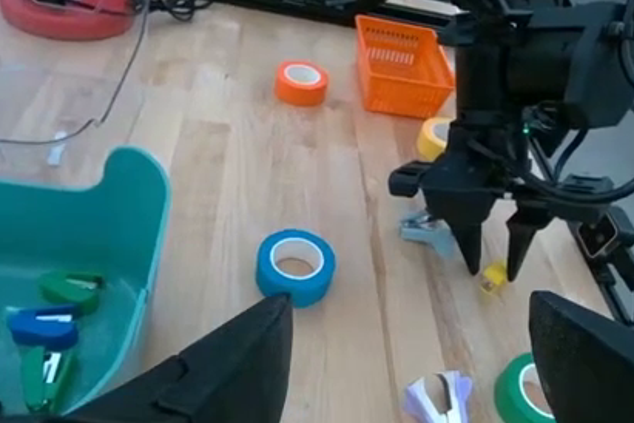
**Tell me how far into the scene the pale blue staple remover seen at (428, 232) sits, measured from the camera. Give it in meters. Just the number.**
0.461

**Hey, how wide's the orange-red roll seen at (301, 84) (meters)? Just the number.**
0.060

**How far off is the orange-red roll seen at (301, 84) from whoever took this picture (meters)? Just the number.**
0.568

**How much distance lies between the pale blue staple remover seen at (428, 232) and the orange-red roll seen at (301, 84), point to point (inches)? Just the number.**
9.3

